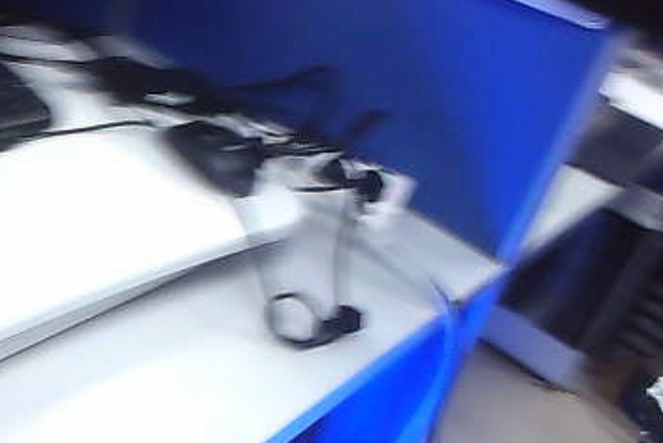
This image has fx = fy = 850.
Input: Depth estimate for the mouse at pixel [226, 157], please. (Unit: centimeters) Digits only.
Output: 72.3
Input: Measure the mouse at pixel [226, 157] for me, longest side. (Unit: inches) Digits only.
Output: 3.3
